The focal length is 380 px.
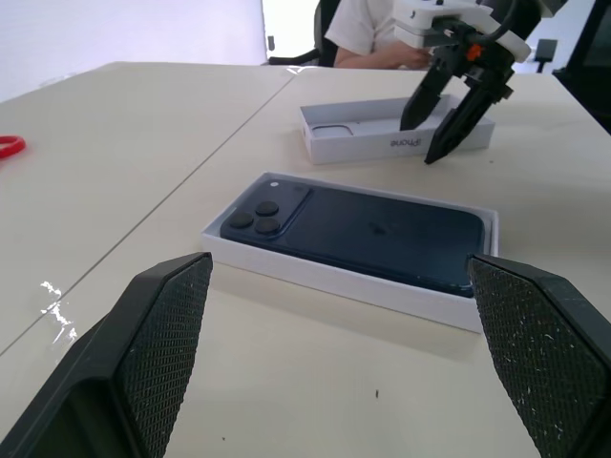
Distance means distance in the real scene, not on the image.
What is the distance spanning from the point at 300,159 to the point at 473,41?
0.579ft

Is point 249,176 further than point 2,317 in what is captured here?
Yes

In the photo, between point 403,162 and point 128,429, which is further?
point 403,162

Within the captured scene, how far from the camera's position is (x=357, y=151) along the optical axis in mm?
356

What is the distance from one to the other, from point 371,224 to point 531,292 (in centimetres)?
16.3

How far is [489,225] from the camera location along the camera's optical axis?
0.237m

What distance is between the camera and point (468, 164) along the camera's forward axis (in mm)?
347

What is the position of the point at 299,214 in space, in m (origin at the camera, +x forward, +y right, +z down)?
(0.249, -0.005, -0.012)

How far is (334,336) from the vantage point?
0.196 metres

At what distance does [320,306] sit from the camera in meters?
0.214

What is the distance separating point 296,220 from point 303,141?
0.607 feet

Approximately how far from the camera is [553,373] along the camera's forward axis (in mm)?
67

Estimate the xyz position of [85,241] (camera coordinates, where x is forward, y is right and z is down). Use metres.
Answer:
(0.270, -0.160, 0.007)

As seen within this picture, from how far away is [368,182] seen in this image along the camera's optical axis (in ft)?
1.082

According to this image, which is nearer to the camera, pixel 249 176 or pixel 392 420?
pixel 392 420

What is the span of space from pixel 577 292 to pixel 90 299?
242mm

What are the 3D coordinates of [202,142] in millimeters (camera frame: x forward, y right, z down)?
(407, -112, -97)

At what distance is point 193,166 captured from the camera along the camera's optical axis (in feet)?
1.185

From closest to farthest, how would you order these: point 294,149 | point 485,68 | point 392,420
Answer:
1. point 392,420
2. point 485,68
3. point 294,149

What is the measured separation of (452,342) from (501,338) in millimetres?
114

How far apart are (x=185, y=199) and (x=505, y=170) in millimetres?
282

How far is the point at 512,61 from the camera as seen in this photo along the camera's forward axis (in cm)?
27.6

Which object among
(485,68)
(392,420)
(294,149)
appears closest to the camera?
(392,420)
